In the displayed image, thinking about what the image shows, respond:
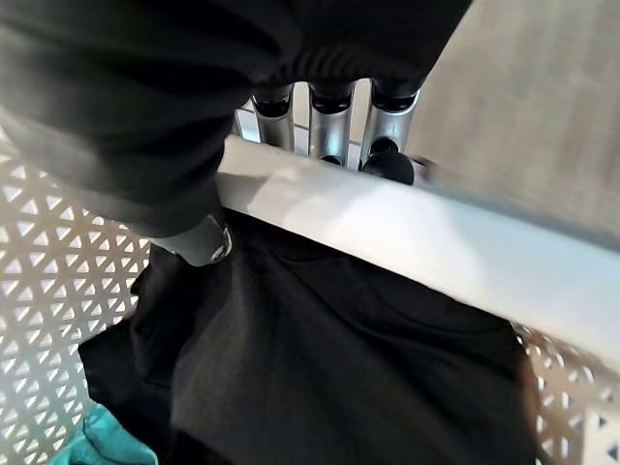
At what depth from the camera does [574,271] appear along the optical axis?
0.242 feet

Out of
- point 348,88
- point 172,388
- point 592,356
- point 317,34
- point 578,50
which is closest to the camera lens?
point 317,34

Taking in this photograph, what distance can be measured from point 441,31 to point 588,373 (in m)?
0.10

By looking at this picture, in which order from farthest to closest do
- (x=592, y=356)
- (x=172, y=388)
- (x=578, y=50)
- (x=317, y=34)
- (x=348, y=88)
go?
(x=578, y=50) → (x=172, y=388) → (x=348, y=88) → (x=592, y=356) → (x=317, y=34)

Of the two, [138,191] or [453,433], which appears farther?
[453,433]

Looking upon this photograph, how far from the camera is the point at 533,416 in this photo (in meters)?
0.11

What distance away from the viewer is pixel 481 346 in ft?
0.37

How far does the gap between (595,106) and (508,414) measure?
850mm

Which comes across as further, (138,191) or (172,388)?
(172,388)

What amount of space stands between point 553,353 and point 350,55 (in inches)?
4.37

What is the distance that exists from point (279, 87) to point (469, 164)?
2.915 feet

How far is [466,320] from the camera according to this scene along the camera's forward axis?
0.11 metres

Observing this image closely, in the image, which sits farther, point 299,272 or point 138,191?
point 299,272

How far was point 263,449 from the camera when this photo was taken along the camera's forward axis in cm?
14.0

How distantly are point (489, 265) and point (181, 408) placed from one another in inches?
5.89

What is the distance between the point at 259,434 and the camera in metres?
0.14

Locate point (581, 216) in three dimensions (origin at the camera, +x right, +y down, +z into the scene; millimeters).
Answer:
(608, -65, 648)

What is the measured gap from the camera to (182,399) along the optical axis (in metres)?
0.15

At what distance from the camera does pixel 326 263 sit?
0.412ft

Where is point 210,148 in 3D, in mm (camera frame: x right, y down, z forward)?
(-21, -24, 74)

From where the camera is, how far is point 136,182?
0.06 meters

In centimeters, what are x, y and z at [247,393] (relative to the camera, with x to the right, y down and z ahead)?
(-2.2, 6.6, 13.7)
